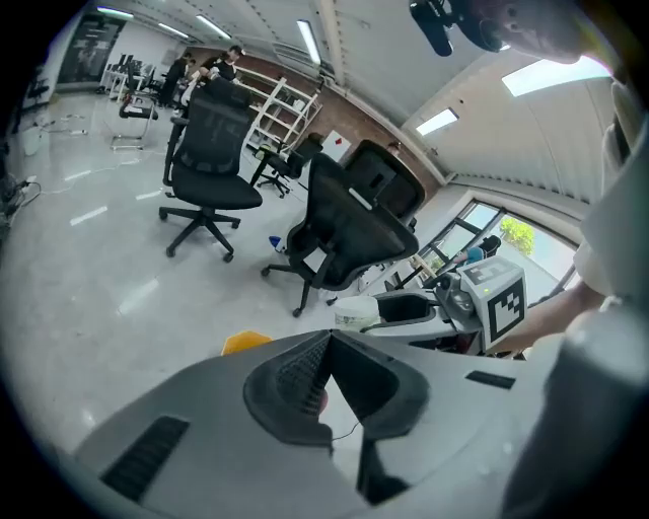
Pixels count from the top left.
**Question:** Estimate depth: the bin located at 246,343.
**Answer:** 54.4 centimeters

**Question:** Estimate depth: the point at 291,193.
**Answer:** 297.8 centimeters

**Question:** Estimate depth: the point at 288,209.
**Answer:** 230.7 centimeters

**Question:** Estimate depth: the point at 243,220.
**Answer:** 143.1 centimeters

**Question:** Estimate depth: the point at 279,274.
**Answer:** 125.7 centimeters

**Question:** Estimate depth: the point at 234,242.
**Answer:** 116.0 centimeters

